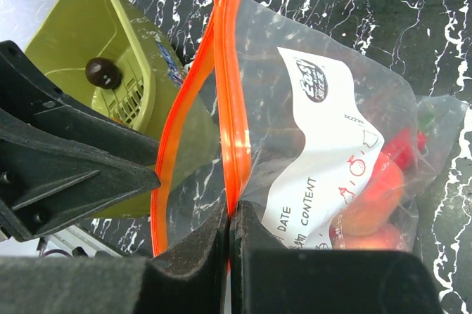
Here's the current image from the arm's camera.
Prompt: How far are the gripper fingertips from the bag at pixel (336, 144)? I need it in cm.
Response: 7.0 cm

